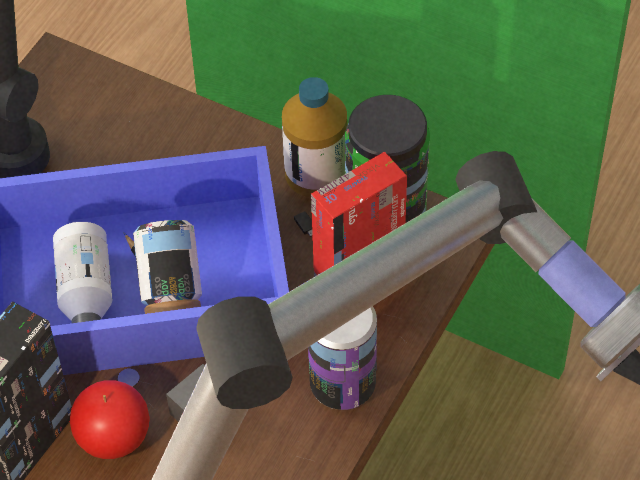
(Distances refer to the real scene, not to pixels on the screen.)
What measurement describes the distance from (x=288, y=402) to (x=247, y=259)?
6.94 inches

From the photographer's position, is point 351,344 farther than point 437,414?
No

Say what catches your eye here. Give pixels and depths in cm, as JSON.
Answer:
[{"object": "plug", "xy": [304, 223], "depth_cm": 190.5}, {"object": "can", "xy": [345, 363], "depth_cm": 170.4}]

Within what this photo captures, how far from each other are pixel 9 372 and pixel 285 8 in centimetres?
86.1

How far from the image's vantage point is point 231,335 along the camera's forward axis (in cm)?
126.0

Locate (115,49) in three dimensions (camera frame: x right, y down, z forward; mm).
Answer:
(-349, -325, 3075)

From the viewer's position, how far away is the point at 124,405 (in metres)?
1.711

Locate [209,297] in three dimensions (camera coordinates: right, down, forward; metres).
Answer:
(-0.114, 0.059, 1.857)

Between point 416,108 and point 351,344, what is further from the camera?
point 416,108

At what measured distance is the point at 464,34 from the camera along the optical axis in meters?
2.191

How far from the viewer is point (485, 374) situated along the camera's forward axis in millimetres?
2693

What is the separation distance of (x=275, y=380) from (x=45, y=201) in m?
0.683

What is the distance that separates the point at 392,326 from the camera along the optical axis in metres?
1.836

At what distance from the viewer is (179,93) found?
201.8cm

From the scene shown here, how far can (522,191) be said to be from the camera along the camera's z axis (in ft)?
5.056

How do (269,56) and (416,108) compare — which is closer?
(416,108)

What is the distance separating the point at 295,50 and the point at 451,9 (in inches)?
11.48

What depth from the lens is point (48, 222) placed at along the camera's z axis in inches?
75.36
